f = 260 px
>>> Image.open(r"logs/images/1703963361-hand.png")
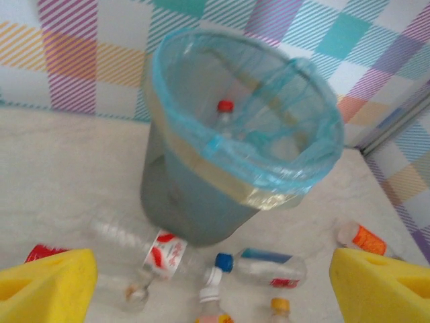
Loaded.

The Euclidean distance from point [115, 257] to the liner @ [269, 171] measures 30.8 cm.
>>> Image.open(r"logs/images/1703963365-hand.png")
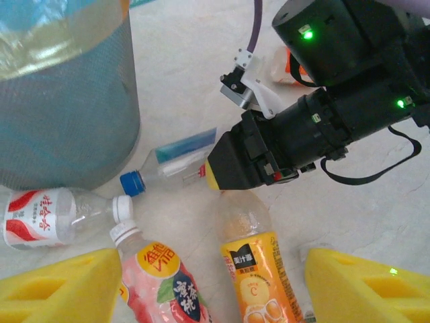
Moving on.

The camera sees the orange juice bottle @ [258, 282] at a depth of 24.9 cm.
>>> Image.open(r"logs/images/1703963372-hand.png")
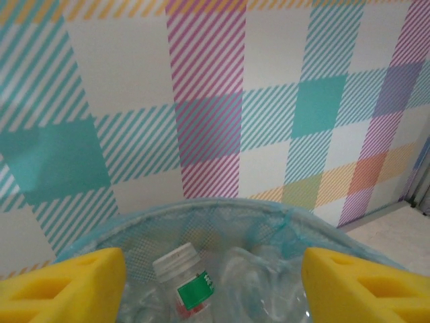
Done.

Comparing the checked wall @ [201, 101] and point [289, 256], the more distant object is the checked wall @ [201, 101].
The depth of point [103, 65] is 24.8 cm.
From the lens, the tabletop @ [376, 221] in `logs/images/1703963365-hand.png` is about 37.8 cm away.
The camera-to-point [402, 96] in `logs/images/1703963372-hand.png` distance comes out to 46.4 cm.
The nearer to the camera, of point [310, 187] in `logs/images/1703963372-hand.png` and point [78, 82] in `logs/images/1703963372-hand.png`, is point [78, 82] in `logs/images/1703963372-hand.png`.
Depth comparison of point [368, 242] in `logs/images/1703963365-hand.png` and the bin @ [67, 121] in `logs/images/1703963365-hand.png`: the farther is point [368, 242] in `logs/images/1703963365-hand.png`.
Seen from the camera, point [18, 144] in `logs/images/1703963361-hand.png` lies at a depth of 48.4 cm.
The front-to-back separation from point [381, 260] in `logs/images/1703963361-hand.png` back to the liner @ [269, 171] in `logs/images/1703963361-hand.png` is 17.2 cm.
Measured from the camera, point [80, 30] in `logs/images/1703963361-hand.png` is 45.9 cm away.
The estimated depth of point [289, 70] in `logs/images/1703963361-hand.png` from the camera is 42.2 cm.
